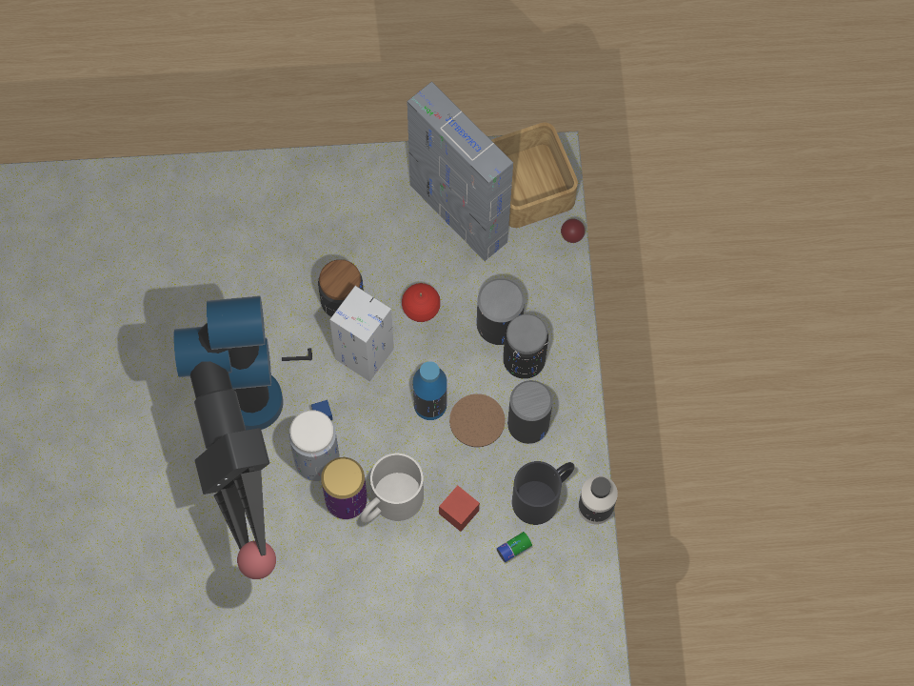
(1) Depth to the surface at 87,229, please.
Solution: ~11.2 ft.
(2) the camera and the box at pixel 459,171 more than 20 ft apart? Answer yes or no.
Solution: No.
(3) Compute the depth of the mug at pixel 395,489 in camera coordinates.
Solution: ~10.6 ft.
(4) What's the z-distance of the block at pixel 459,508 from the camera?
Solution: ~10.5 ft.
